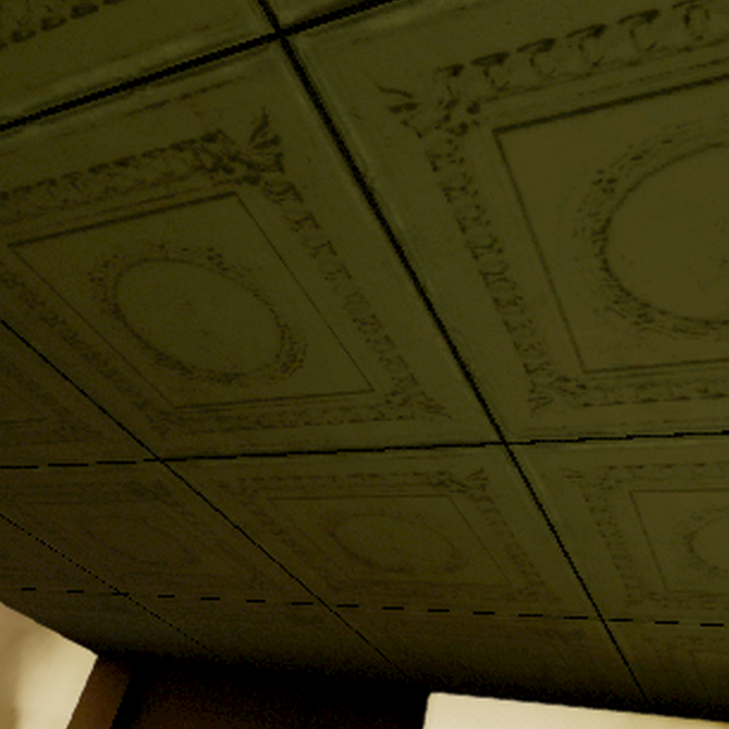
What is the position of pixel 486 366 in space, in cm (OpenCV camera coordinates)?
(24, 0, 148)

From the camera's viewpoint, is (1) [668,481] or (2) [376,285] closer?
(2) [376,285]

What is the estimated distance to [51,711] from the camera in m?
4.35

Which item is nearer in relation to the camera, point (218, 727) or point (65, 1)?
point (65, 1)

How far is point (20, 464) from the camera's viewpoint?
2410 mm

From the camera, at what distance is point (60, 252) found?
59.2 inches

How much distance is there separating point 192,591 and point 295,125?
2.36 m

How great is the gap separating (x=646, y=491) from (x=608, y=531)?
0.23m

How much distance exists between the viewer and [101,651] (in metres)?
4.28

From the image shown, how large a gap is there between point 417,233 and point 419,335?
0.87 feet

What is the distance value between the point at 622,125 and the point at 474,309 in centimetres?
44

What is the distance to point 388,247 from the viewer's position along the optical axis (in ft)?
4.21

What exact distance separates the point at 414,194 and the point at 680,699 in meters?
2.44

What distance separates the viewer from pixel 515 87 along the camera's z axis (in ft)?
3.26

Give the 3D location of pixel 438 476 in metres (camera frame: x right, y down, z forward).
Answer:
(0.19, 0.27, 1.87)

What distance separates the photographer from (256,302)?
149cm

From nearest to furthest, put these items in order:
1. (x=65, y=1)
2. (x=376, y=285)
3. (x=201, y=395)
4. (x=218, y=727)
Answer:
(x=65, y=1) < (x=376, y=285) < (x=201, y=395) < (x=218, y=727)

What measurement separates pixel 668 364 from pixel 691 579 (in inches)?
36.3

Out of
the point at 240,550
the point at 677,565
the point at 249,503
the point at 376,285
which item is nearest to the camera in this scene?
the point at 376,285

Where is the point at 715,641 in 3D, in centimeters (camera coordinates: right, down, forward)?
(107, 84, 229)

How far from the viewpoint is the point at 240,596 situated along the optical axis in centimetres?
297

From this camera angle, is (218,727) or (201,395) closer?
(201,395)

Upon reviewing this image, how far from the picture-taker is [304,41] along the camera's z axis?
1.02 meters
